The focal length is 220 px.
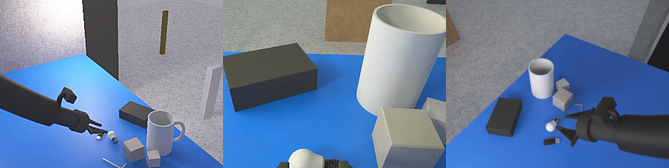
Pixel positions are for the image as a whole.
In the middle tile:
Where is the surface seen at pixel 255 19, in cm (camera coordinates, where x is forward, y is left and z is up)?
(238.8, 86.0, 69.9)

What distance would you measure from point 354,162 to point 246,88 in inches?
5.68

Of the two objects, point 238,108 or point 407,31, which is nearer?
point 407,31

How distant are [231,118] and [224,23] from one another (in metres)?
2.339

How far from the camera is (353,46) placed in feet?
6.911

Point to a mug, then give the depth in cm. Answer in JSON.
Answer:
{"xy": [399, 56], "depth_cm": 22.9}

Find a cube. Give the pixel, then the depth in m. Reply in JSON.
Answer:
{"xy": [406, 139], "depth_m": 0.201}

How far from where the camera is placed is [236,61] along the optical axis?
28.3cm

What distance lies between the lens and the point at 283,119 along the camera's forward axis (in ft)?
0.870

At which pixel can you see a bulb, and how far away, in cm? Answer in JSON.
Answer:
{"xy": [310, 160], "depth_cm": 19.8}

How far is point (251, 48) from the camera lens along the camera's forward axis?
192.6cm

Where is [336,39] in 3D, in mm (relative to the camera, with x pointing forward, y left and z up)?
(2145, -15, 418)

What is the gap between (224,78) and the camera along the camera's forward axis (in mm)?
313

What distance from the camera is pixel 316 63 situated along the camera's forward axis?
364 mm

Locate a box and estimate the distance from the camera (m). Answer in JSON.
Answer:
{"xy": [268, 75], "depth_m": 0.268}

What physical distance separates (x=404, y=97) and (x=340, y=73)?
11.5 centimetres

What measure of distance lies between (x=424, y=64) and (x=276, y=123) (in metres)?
0.175

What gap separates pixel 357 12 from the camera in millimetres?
1998

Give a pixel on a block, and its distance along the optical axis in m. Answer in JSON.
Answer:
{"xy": [443, 118], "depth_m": 0.245}

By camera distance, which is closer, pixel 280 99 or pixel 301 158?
pixel 301 158

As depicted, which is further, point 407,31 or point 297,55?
point 297,55

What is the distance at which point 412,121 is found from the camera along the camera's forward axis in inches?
8.59
